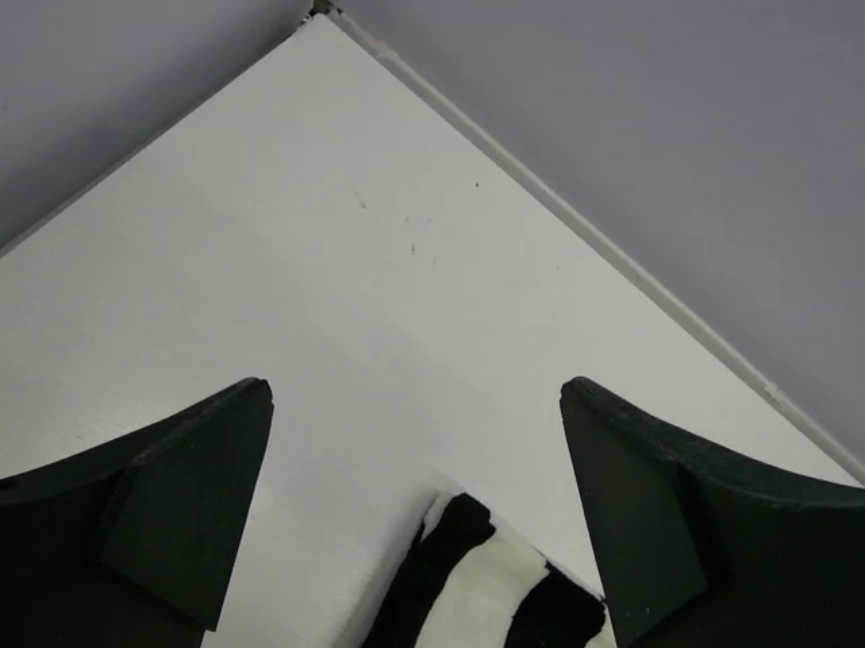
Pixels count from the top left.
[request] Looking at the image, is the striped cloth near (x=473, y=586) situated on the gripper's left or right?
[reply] right
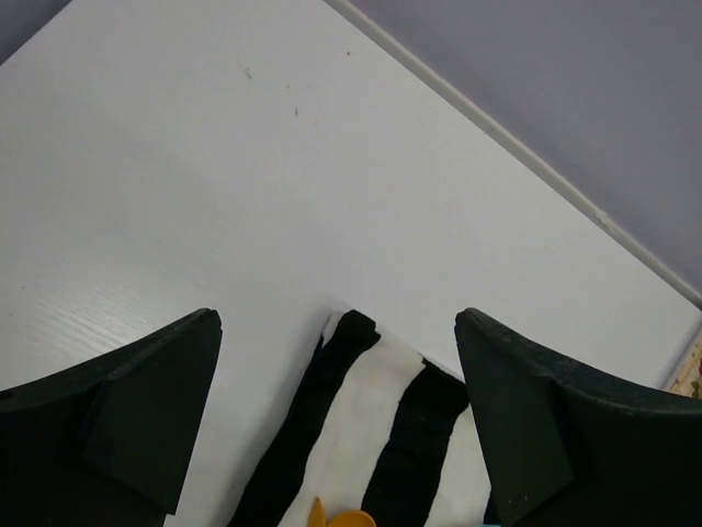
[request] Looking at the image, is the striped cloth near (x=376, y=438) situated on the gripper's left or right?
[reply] right
